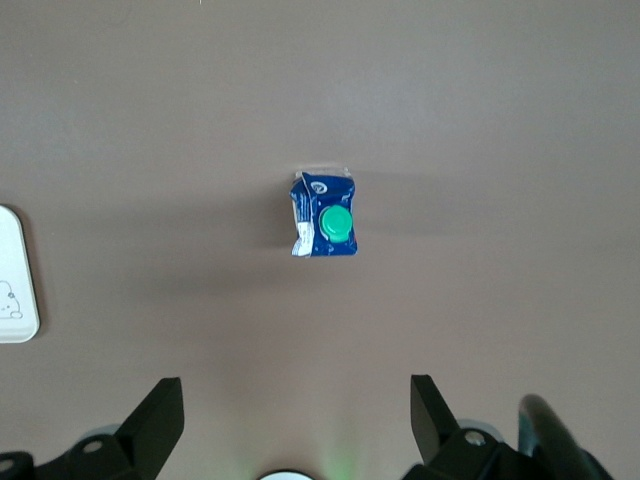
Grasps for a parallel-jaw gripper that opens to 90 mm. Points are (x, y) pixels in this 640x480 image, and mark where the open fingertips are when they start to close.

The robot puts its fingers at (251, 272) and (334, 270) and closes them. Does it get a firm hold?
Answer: No

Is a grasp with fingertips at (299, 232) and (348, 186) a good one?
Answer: No

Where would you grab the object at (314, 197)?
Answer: [[287, 213], [362, 212]]

